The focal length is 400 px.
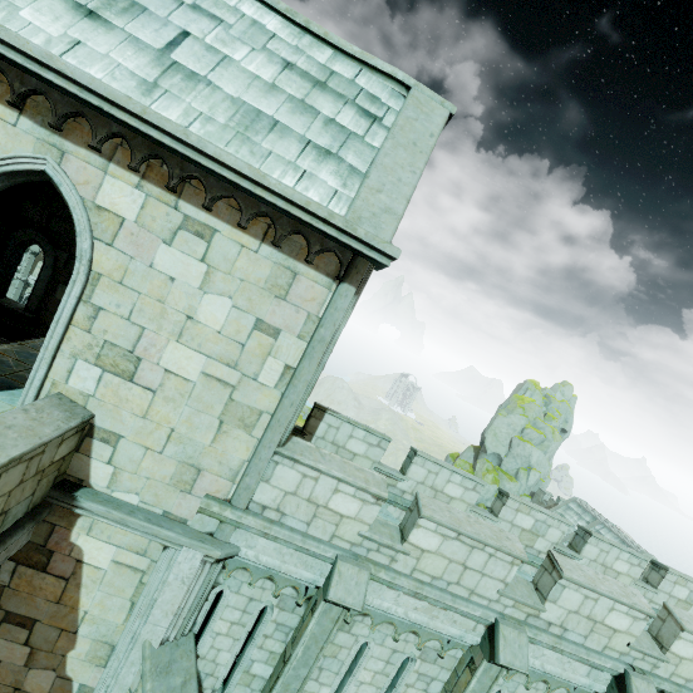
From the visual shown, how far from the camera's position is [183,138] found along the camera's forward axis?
18.0 ft

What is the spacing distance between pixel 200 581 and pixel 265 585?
118 centimetres

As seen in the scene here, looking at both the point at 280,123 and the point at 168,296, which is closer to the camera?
the point at 280,123

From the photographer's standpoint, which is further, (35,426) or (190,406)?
(190,406)

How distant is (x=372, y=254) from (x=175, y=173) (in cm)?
314

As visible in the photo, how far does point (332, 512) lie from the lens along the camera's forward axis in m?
7.07

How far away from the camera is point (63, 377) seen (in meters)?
6.52

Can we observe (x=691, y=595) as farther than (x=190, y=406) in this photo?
Yes

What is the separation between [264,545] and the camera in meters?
7.06

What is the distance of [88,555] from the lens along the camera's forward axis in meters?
6.92

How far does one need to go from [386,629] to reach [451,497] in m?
4.05

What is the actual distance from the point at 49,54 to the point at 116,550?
725 cm

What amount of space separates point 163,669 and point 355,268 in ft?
24.6

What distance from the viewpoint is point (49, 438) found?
5.55m

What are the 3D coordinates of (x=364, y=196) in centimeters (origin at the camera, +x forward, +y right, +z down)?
(601, 29, -220)

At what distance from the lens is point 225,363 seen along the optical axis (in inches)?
261

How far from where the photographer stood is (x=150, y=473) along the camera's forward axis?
22.3 feet

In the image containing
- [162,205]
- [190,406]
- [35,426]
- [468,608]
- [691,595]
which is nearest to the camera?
[35,426]

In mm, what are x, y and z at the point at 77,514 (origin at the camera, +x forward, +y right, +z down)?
(6821, -4442, 2793)

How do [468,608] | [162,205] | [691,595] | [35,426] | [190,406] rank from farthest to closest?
[691,595] > [468,608] > [190,406] > [162,205] > [35,426]

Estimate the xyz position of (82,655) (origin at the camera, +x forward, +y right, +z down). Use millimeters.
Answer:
(7158, -4642, 5477)

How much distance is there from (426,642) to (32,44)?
11.2m

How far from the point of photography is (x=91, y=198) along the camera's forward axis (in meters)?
6.21
